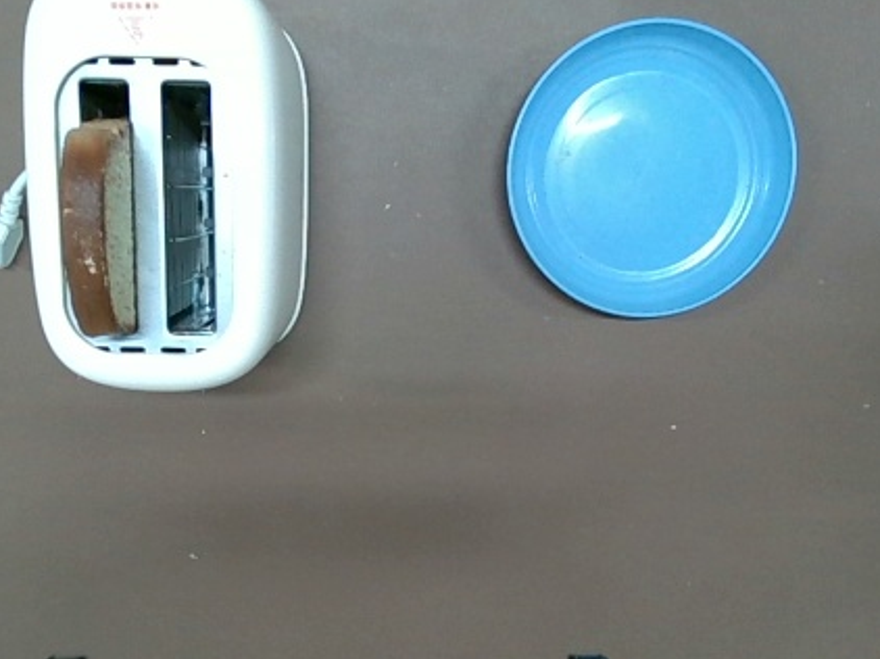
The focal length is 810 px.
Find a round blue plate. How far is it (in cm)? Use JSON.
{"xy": [651, 176], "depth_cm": 56.4}
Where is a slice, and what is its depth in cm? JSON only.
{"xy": [94, 159], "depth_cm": 36.2}
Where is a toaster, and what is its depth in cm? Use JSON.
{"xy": [151, 46], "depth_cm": 39.7}
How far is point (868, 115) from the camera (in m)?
0.566
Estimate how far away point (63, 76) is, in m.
0.400
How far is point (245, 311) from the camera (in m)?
0.424
